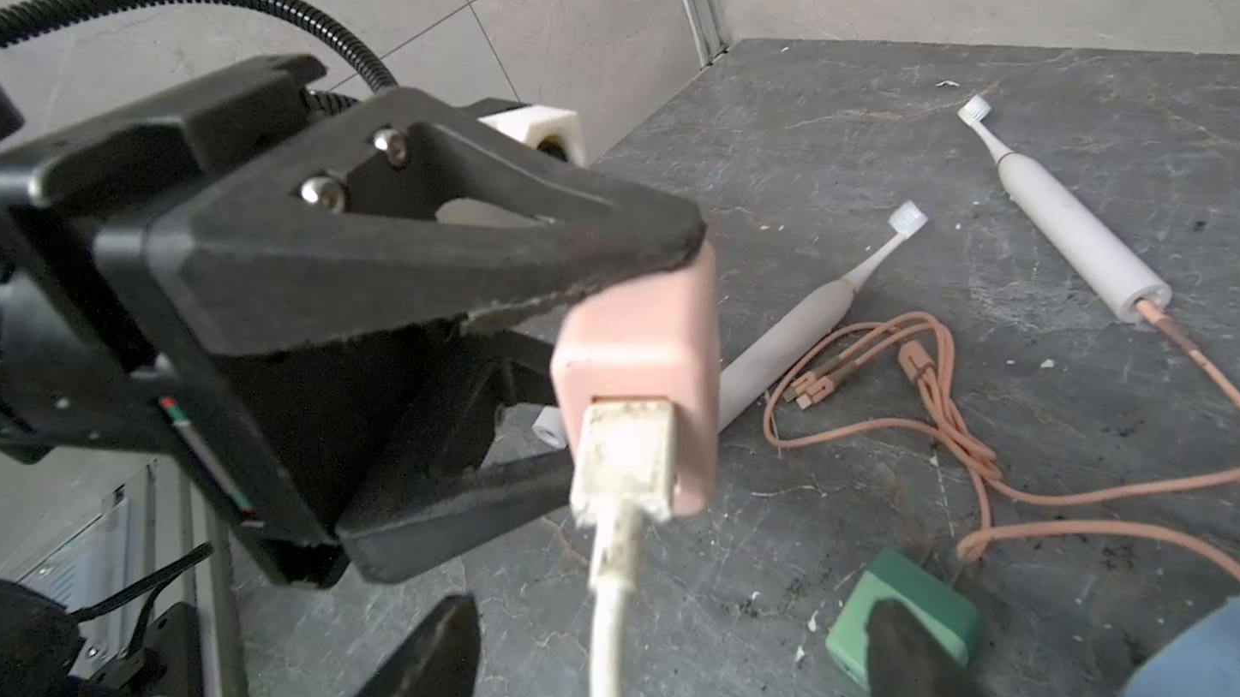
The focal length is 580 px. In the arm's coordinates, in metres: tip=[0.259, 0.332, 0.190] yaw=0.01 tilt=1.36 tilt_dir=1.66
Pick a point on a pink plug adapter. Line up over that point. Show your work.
Pink plug adapter: pixel (637, 348)
Spot straight below the gripper: (682, 622)
Error right in the picture ≈ 0.004 m
Error up in the picture ≈ 0.023 m
Picture right, in the arm's axes = (cos(yaw), sin(yaw)) = (cos(0.01), sin(0.01)) = (1.000, 0.010)
Picture up, in the arm's axes = (-sin(yaw), cos(yaw)) = (-0.010, 1.000)
Move = error right × picture right + error up × picture up = 0.004 × (1.000, 0.010) + 0.023 × (-0.010, 1.000) = (0.004, 0.023) m
New position = tip + move = (0.259, 0.332) + (0.004, 0.023) = (0.263, 0.355) m
Length of the move = √(0.004² + 0.023²) = 0.023 m
Lined up before moving (within 0.02 m)? 0.023 ≥ 0.02, so no
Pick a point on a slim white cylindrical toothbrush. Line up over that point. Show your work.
Slim white cylindrical toothbrush: pixel (1105, 263)
Spot straight below the gripper: (682, 622)
Error right in the picture ≈ 0.180 m
Error up in the picture ≈ 0.200 m
Picture right, in the arm's axes = (cos(yaw), sin(yaw)) = (cos(0.01), sin(0.01)) = (1.000, 0.010)
Picture up, in the arm's axes = (-sin(yaw), cos(yaw)) = (-0.010, 1.000)
Move = error right × picture right + error up × picture up = 0.180 × (1.000, 0.010) + 0.200 × (-0.010, 1.000) = (0.178, 0.202) m
New position = tip + move = (0.259, 0.332) + (0.178, 0.202) = (0.437, 0.534) m
Length of the move = √(0.178² + 0.202²) = 0.269 m
Lined up before moving (within 0.02 m)? 0.269 ≥ 0.02, so no
